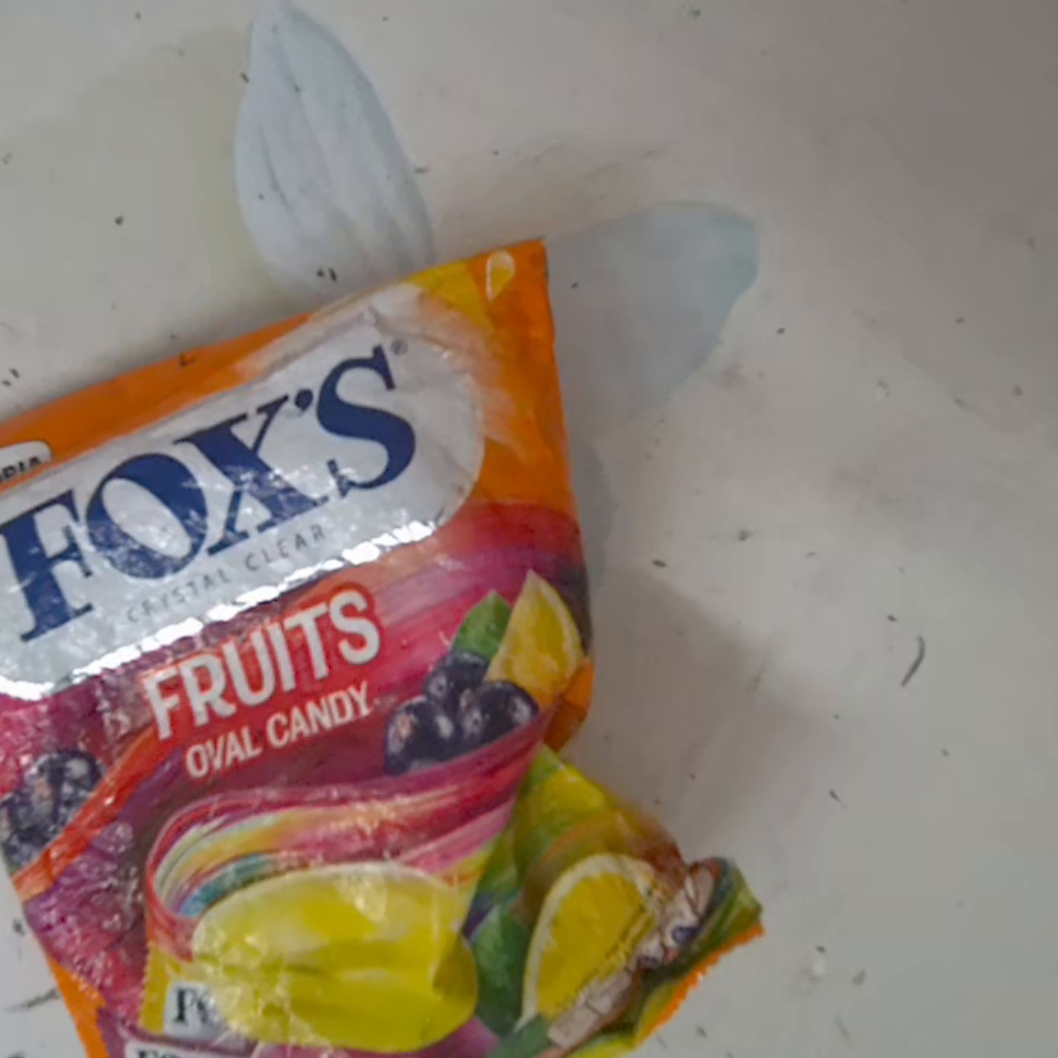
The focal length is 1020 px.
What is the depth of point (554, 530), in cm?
16.1
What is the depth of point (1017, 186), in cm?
20.0
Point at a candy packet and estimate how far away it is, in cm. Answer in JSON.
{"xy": [230, 589], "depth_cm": 16.7}
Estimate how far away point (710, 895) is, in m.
0.174
